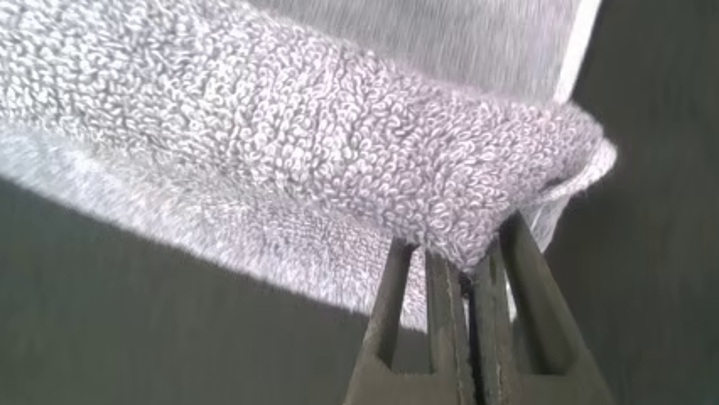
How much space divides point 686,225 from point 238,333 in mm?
170

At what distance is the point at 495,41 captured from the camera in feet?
0.598

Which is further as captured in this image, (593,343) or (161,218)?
(161,218)

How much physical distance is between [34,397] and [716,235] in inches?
10.73

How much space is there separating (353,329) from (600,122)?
0.117 metres

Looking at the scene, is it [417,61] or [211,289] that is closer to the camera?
[417,61]

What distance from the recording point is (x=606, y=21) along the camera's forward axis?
0.180 meters

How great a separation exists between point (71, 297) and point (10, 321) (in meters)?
0.029

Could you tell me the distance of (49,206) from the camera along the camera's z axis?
0.223 metres

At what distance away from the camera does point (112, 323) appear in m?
0.224

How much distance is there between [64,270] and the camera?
8.84 inches

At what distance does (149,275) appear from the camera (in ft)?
0.718

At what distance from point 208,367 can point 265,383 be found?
24 millimetres

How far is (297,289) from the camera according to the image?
0.209 metres

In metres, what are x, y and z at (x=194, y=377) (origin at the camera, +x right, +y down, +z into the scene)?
(-0.065, 0.069, 0.221)

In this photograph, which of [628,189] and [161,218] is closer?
[628,189]

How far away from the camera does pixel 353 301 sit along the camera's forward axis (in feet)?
0.670

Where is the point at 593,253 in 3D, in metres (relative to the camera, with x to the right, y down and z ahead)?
(0.084, 0.018, 0.189)

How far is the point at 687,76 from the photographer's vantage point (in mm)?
177

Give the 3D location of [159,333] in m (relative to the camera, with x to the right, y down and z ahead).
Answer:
(-0.078, 0.052, 0.221)

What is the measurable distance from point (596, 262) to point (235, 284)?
0.135 metres
